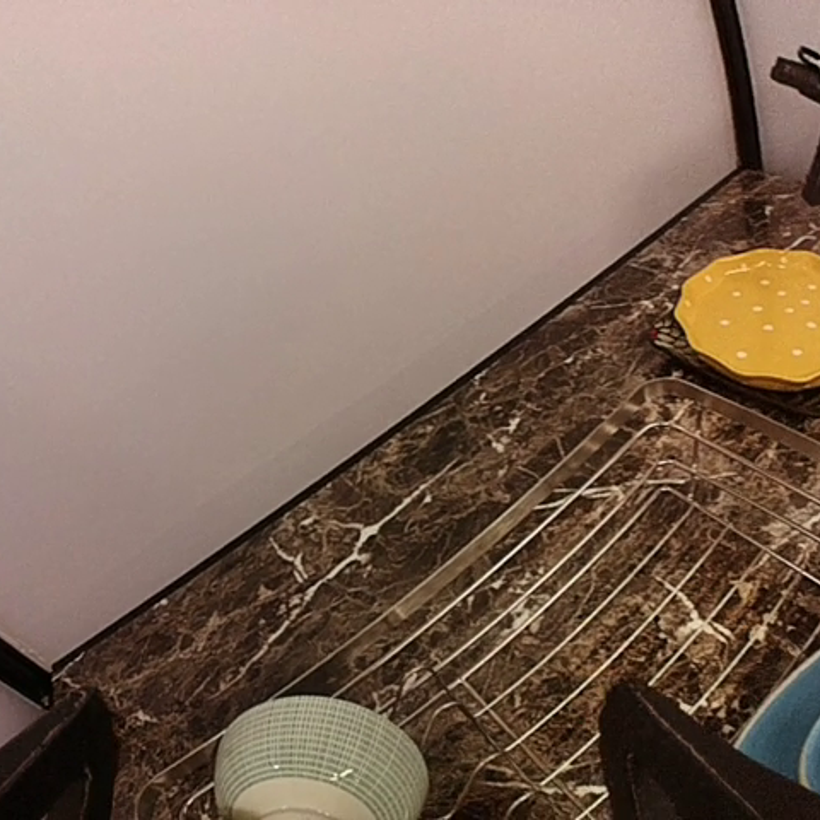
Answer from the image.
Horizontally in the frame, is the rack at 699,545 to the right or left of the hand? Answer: right
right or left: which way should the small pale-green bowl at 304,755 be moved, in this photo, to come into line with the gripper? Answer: right
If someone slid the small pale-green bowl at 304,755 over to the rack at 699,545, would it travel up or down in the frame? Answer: up
